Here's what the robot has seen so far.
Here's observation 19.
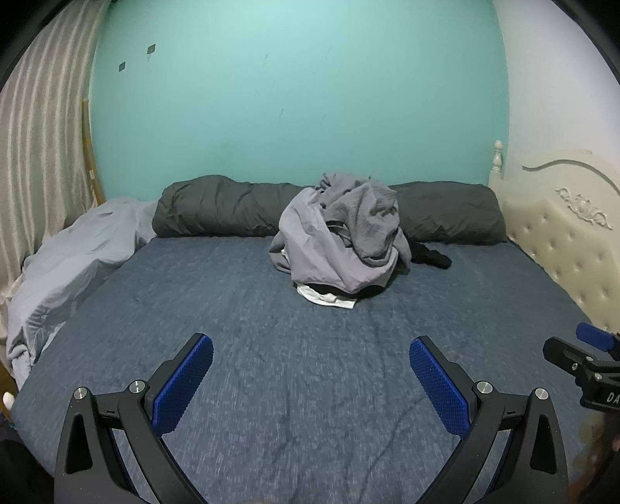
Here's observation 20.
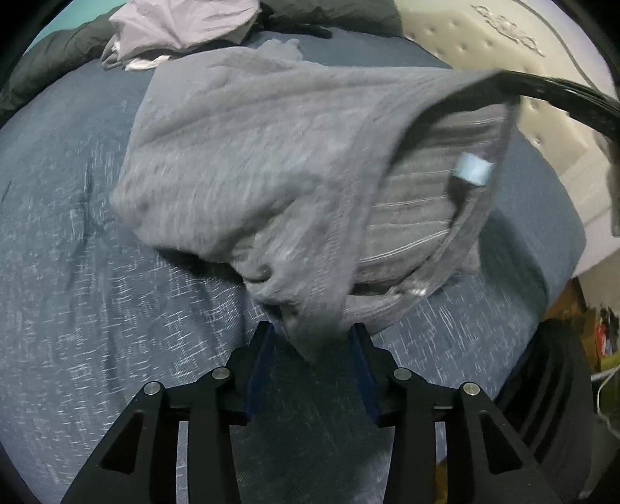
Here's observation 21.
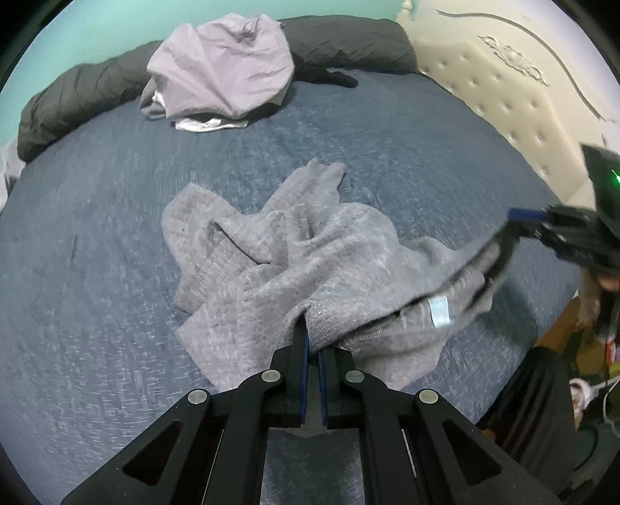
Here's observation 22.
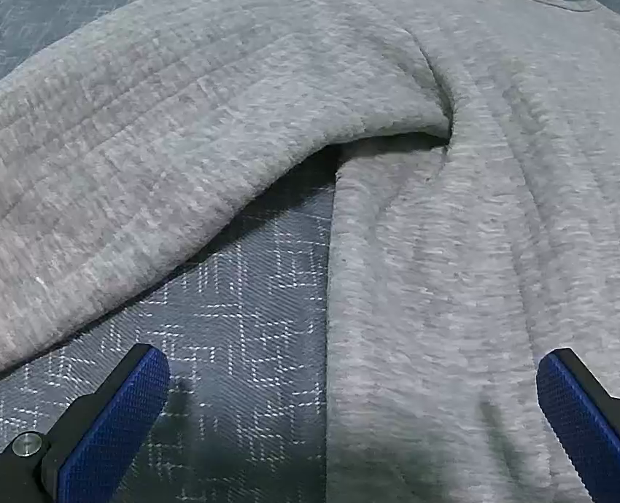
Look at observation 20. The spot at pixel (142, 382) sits 4.6 inches from the camera.
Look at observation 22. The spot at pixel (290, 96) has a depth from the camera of 6.7 inches.
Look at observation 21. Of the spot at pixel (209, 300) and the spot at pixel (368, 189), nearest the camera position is the spot at pixel (209, 300).
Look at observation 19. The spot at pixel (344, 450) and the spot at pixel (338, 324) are 12.7 inches apart.
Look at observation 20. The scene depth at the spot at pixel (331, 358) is 6.1 inches.
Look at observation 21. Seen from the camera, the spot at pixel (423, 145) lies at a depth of 21.2 inches.
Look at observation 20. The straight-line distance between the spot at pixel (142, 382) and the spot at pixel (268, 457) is 3.9 inches.
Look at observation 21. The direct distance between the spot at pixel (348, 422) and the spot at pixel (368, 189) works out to 15.7 inches.
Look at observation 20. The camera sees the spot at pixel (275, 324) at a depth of 6.1 inches.
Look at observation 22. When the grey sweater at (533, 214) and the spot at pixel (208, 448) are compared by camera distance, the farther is the grey sweater at (533, 214).
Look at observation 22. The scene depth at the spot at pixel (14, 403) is 4.5 inches.
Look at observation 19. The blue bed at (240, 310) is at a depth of 24.8 inches.
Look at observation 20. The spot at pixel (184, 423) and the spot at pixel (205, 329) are 2.7 inches apart.
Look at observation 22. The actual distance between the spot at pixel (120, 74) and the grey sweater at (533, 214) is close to 7.5 inches.
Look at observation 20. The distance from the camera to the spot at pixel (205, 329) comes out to 5.6 inches.
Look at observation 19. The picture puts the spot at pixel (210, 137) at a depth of 42.3 inches.
